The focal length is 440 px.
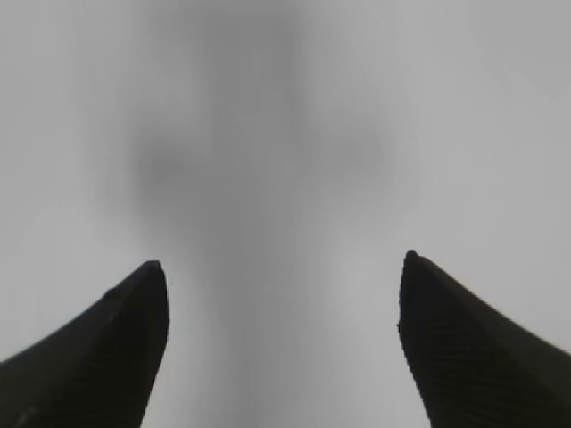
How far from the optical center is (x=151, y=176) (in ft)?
0.658

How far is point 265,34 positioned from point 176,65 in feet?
0.147

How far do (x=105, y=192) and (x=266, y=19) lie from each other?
110 millimetres

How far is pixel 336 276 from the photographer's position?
0.701 feet

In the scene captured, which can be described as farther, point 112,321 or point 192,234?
point 192,234

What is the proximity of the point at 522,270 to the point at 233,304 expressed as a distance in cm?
14.9

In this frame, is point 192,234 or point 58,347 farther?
point 192,234

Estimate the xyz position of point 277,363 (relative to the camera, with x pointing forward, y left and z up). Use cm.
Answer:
(21.0, 0.5, -7.9)

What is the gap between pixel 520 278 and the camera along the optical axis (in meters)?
0.228

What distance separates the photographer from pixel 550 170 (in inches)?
9.10

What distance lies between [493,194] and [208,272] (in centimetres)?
14.9

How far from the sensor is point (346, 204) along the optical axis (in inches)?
8.44

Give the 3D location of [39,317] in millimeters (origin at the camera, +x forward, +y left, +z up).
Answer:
(194, 109, -53)

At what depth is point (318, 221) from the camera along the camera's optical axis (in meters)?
0.212

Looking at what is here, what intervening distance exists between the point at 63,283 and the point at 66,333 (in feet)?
0.422

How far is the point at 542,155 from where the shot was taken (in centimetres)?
23.0

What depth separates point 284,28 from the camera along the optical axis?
0.211 metres

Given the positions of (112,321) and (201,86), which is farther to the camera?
(201,86)

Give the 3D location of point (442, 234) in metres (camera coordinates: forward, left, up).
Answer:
(0.222, -0.078, -0.018)

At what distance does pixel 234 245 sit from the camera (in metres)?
0.206

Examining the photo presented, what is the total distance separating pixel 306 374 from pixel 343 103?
13.3cm
